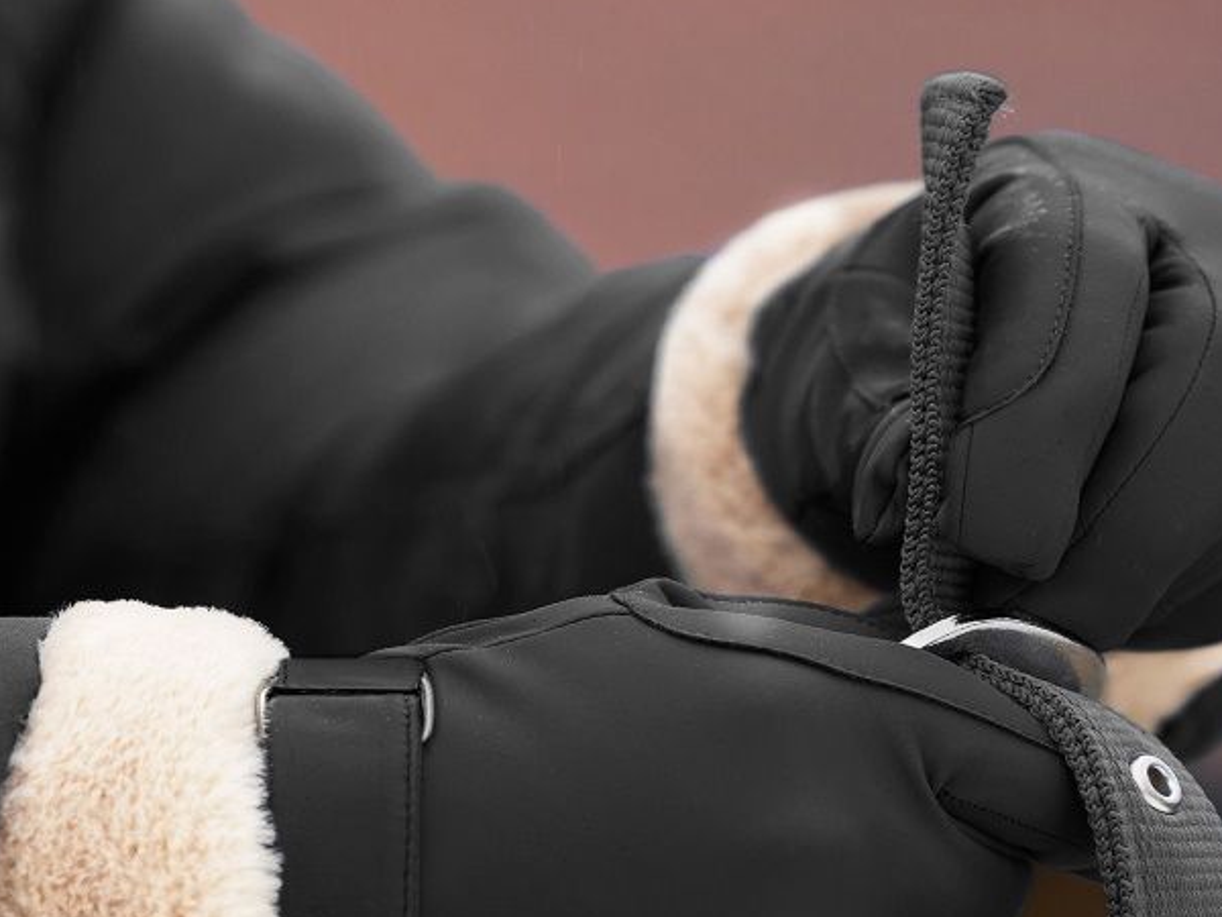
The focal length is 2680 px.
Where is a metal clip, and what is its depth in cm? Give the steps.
Location: (1019, 651)
Opposite edges: (907, 636), (1106, 671)
Apparent span = √((1106 - 907)² + (671 - 636)²) = 202 px
Real span ≈ 3.8 cm
Depth = focal length × real span / apparent span = 2680 × 3.8 / 202 = 50.4 cm
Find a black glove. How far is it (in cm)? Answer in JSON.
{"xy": [642, 881], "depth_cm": 45.1}
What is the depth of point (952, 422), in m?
0.496
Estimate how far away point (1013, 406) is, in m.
0.489
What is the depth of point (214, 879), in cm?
43.1
